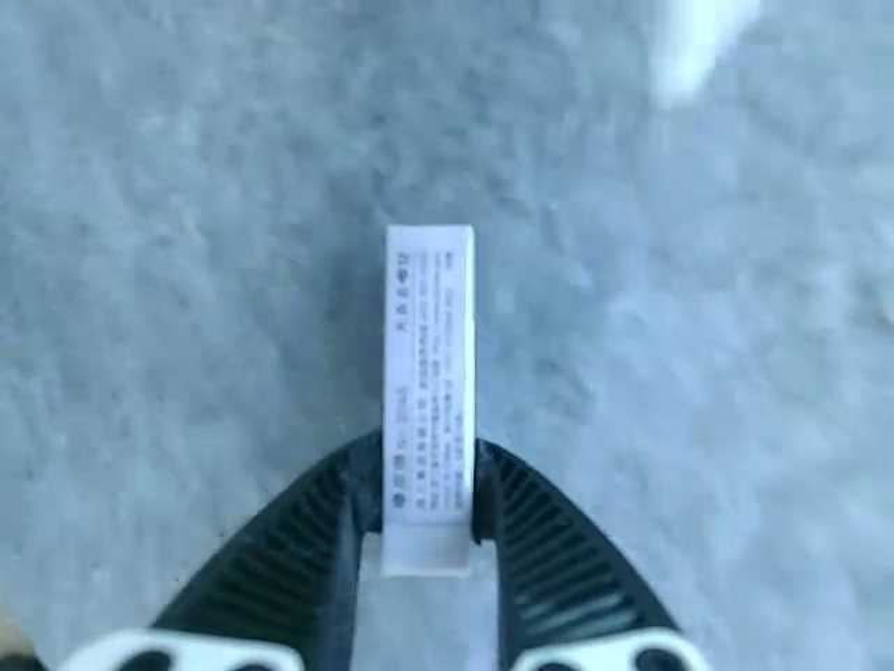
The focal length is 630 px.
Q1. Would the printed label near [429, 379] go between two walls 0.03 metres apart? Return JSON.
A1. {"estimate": true}

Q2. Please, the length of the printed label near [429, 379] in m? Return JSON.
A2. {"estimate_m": 0.063}

